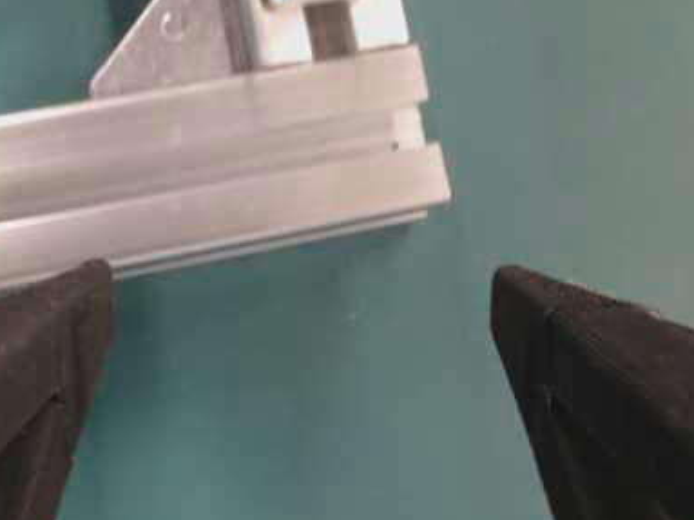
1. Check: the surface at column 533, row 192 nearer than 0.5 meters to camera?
yes
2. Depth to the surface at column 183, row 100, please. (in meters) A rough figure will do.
About 0.21 meters from the camera.
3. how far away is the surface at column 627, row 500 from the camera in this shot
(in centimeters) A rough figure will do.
13 centimeters from the camera.
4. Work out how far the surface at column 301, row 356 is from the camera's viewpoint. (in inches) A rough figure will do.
Roughly 9 inches.
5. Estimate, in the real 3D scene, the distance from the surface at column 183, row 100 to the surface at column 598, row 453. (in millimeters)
Around 104 millimeters.
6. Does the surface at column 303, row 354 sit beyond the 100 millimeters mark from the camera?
yes
